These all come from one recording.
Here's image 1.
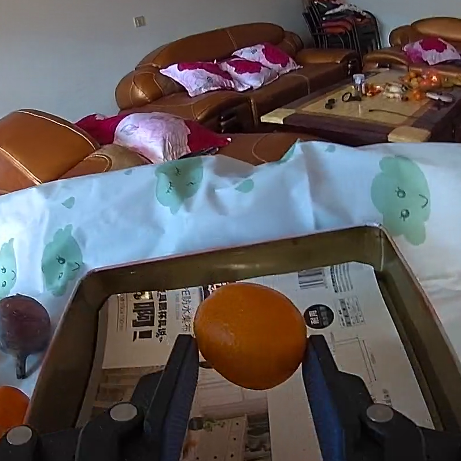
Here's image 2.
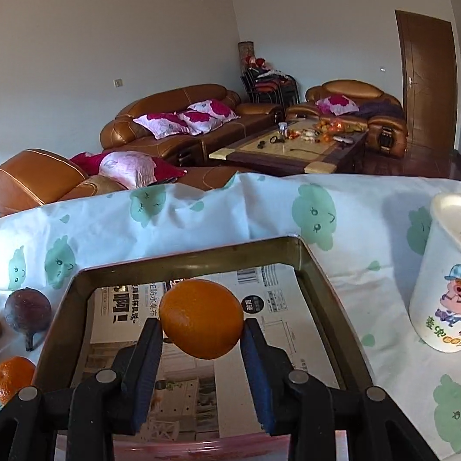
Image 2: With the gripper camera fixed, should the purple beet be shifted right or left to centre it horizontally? right
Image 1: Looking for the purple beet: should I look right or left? left
